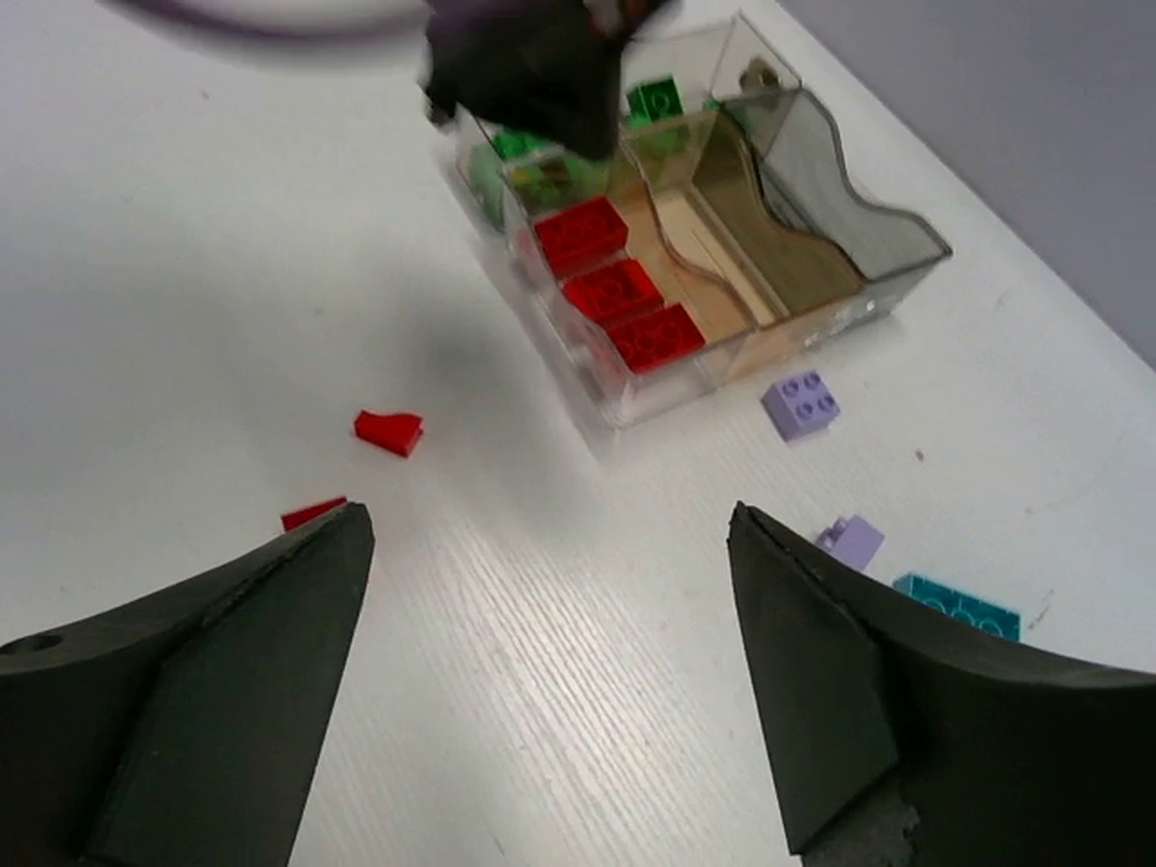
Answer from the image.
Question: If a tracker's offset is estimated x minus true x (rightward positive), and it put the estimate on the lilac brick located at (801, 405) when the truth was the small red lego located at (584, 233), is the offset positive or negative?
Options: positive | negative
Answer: positive

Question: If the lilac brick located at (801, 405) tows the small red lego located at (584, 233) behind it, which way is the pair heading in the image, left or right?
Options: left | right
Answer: right

